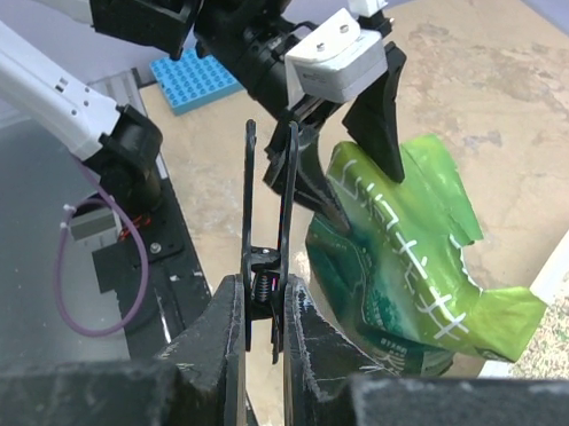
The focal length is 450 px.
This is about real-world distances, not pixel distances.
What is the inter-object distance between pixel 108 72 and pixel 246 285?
765 mm

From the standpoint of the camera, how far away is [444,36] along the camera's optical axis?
2.624 feet

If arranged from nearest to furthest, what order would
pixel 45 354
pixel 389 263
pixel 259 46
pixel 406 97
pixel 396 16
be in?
1. pixel 259 46
2. pixel 389 263
3. pixel 45 354
4. pixel 406 97
5. pixel 396 16

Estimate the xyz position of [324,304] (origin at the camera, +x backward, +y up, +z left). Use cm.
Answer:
(-53.0, -10.8, -4.6)

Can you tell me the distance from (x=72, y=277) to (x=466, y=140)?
22.60 inches

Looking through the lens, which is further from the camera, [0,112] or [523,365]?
[0,112]

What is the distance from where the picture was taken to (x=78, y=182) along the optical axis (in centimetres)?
65.6

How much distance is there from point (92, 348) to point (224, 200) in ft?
0.830

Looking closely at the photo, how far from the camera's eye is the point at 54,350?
512 mm

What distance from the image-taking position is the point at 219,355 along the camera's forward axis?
0.267ft

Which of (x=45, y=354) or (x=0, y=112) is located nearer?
(x=45, y=354)

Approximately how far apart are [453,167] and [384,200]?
0.098m

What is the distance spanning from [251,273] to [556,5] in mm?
911

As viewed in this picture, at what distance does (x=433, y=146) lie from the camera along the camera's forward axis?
1.433 feet

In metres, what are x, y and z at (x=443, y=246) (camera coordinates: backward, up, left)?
(-0.352, -0.026, -0.123)

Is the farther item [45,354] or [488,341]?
[45,354]

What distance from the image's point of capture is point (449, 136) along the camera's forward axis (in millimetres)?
667

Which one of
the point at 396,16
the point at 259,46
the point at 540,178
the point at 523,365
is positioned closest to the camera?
the point at 259,46

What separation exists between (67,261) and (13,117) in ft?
1.056

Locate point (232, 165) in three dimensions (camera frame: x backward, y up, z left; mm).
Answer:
(-664, 69, 77)

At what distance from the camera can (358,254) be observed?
43.0 cm

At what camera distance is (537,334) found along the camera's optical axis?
491 mm

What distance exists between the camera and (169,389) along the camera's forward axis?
3.6 centimetres
